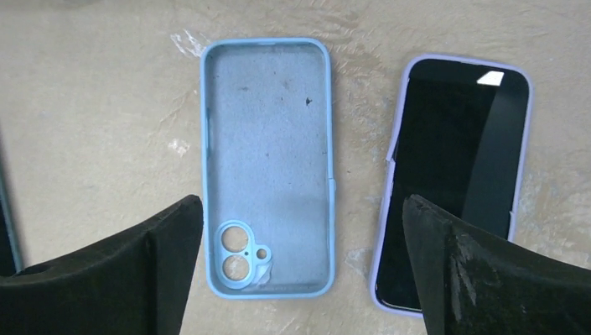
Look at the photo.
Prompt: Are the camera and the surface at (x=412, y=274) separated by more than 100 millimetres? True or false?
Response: True.

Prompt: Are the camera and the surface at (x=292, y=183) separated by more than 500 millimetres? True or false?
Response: False.

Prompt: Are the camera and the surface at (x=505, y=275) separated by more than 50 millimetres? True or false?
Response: True.

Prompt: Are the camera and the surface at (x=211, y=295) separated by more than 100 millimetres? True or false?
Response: True.

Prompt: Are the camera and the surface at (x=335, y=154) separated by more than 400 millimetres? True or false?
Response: False.

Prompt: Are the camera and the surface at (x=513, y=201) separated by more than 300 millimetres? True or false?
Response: False.

